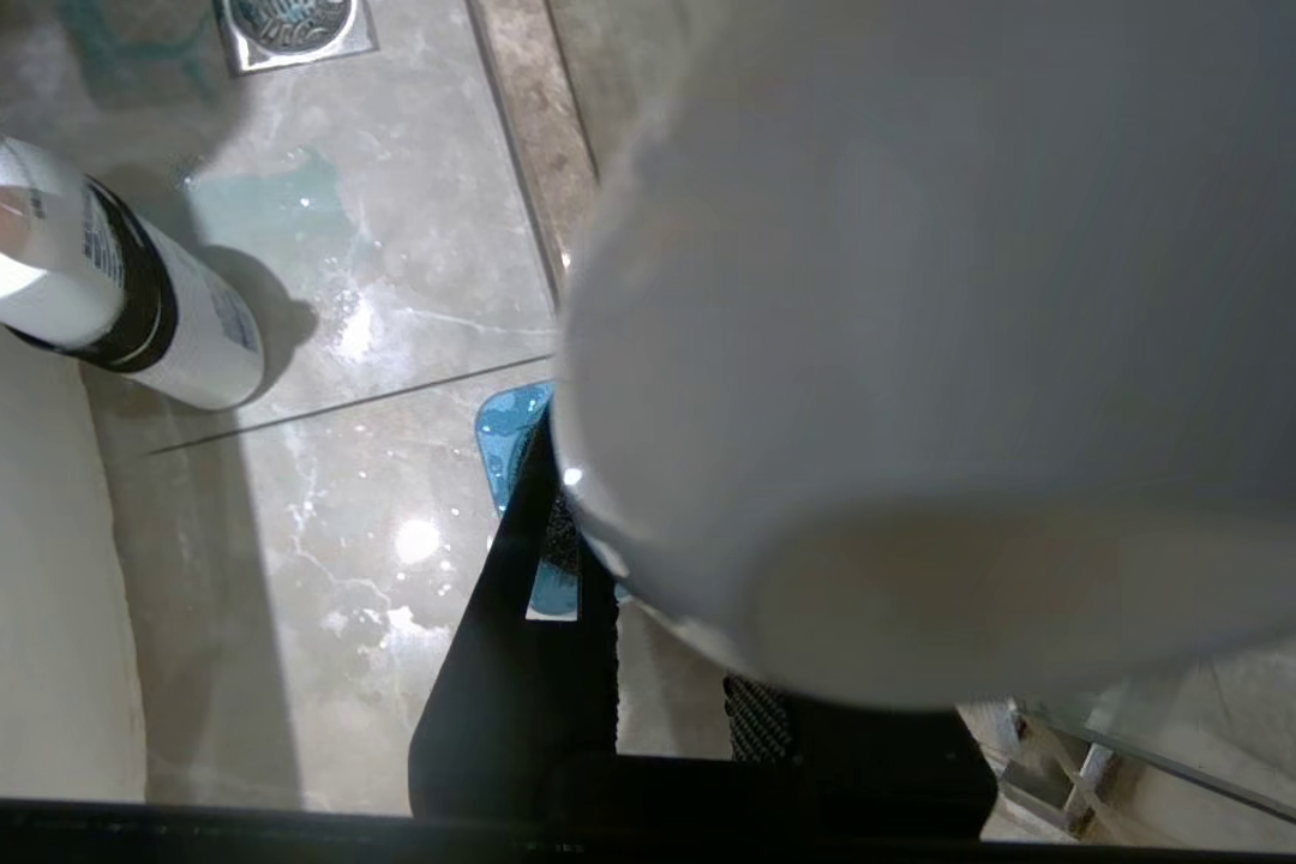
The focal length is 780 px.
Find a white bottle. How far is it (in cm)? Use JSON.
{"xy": [22, 238], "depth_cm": 26.5}
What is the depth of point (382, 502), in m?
0.50
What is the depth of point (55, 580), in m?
0.42
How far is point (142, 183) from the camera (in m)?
0.50
